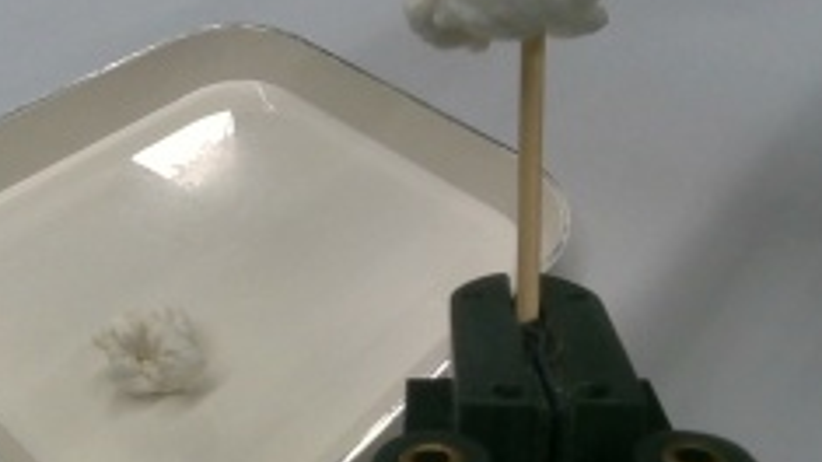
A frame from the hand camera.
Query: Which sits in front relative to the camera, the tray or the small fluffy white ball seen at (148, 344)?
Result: the small fluffy white ball
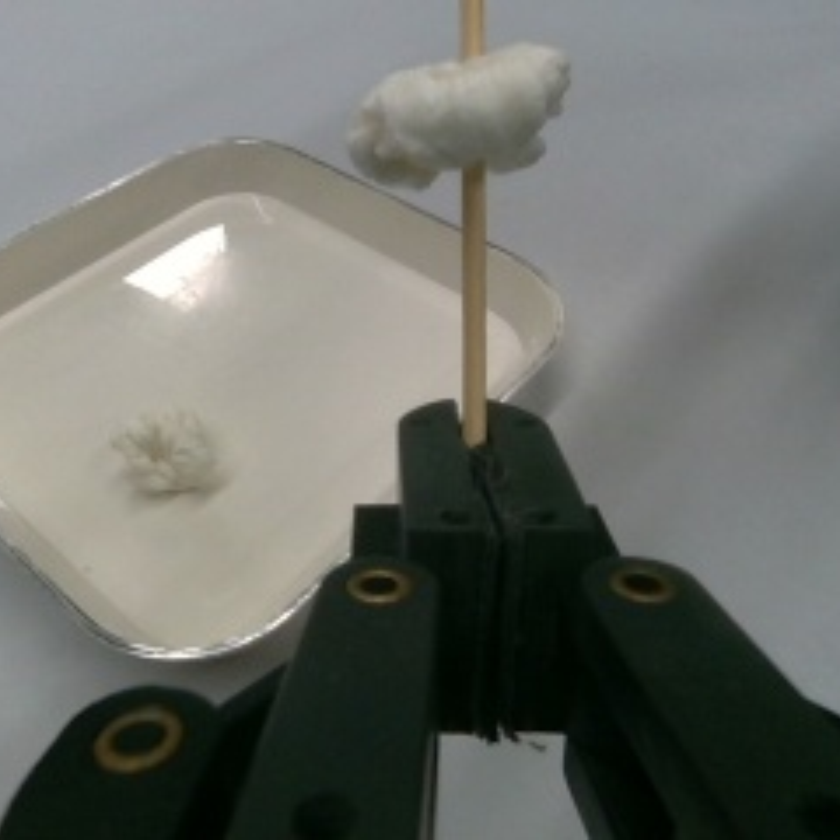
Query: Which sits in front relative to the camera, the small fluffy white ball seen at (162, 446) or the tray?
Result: the small fluffy white ball
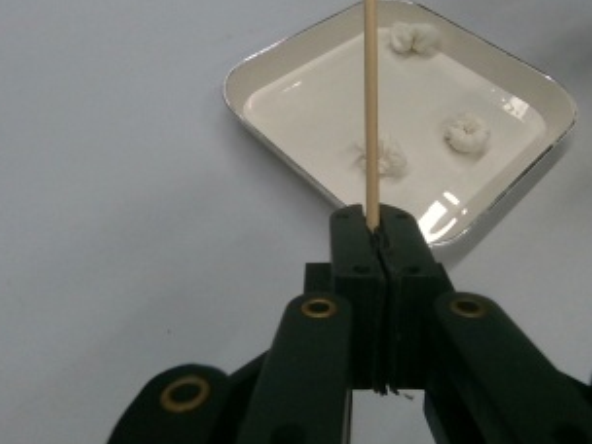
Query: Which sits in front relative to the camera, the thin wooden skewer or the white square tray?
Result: the thin wooden skewer
